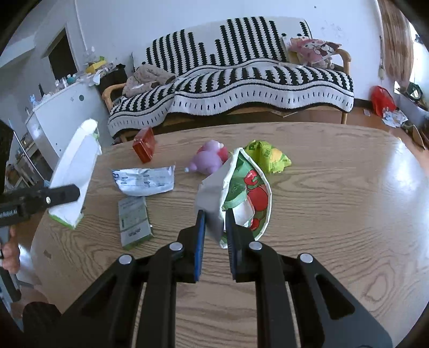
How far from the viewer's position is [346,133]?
297 millimetres

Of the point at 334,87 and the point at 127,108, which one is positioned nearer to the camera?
the point at 334,87

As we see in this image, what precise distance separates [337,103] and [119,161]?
108.2 centimetres

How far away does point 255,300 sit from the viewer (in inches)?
5.38

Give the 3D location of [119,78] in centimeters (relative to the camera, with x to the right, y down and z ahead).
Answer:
(-97.5, -100.2, 126.2)

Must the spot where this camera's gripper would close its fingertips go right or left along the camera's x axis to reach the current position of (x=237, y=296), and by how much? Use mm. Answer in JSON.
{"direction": "right", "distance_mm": 24}

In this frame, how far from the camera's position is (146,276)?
0.212ft

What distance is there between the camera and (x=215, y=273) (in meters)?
0.169

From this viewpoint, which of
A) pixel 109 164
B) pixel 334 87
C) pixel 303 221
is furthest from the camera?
pixel 334 87

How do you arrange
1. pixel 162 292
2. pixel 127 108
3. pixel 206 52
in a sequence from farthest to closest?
pixel 206 52 > pixel 127 108 > pixel 162 292

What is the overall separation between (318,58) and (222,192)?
1.122 m

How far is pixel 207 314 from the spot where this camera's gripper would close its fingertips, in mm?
117

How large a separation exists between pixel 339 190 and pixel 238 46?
130.0cm

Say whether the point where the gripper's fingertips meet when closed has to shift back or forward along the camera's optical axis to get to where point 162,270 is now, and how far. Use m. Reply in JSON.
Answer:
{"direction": "back", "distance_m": 0.068}

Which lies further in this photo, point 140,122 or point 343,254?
point 140,122

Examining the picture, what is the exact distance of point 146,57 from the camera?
3.658 ft

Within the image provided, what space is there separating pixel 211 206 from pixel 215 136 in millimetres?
292

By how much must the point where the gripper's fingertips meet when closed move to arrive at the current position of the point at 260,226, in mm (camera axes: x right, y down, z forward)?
(43, 13, 21)

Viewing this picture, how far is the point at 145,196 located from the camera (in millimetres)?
280

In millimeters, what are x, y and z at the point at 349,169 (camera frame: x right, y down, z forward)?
(244, -11, 227)

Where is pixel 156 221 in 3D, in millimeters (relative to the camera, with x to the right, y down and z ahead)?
(-93, 72, 242)

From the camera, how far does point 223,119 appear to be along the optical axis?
871 millimetres

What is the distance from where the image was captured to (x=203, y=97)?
795mm

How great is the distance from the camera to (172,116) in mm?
872

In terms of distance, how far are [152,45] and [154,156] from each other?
1.385 meters

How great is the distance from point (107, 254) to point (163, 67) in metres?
1.441

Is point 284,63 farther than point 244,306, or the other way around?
point 284,63
